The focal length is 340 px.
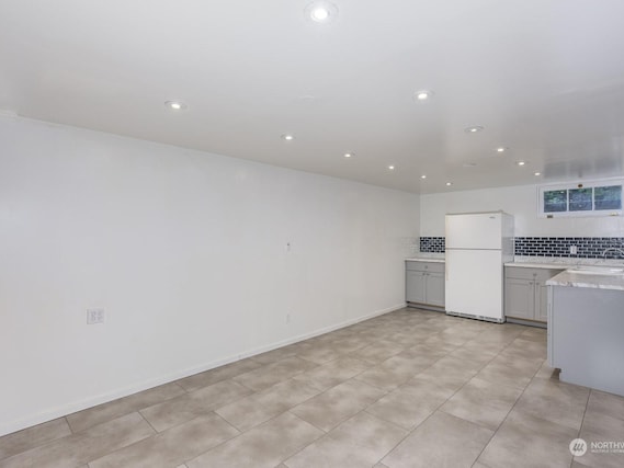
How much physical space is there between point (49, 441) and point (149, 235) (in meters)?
1.64

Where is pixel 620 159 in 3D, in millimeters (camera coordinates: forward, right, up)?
(3794, 3397, 823)

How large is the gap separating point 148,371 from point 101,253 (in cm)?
115

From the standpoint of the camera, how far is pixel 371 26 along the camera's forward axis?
4.67ft

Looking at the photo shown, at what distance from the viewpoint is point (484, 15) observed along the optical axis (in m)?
1.36

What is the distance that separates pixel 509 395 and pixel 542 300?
2.64 metres

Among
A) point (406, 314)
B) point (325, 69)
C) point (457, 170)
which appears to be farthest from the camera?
point (406, 314)

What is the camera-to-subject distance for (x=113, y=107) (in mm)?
2273

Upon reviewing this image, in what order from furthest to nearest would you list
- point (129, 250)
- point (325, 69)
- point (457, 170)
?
point (457, 170), point (129, 250), point (325, 69)

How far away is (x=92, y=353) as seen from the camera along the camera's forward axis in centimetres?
272

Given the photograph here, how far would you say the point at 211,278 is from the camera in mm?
3484

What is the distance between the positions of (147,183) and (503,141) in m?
3.29

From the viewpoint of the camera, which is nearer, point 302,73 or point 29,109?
point 302,73

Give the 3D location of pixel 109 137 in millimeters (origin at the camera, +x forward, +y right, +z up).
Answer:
(2815, -1718, 817)

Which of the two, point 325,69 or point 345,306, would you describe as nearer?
point 325,69

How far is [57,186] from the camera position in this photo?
8.39ft

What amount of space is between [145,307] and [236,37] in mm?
2467

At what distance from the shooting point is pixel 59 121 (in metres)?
2.51

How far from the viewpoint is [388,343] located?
4312 millimetres

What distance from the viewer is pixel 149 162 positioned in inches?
120

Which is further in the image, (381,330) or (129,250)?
(381,330)

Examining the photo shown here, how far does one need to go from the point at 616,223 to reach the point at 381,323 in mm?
3660

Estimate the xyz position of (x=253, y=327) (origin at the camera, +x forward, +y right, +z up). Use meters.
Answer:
(3.88, -0.68, -1.08)
